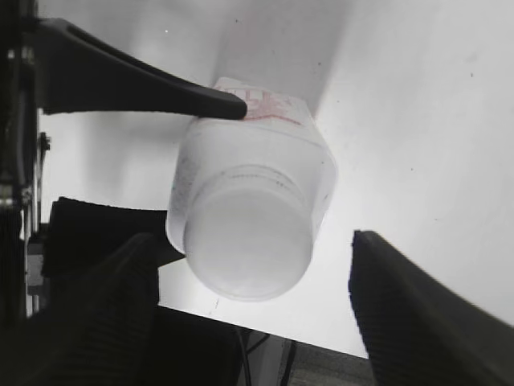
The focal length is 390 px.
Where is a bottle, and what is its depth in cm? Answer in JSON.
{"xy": [254, 182], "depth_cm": 11.4}
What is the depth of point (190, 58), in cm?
21.7
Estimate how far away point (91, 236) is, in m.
0.15
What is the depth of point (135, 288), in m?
0.10
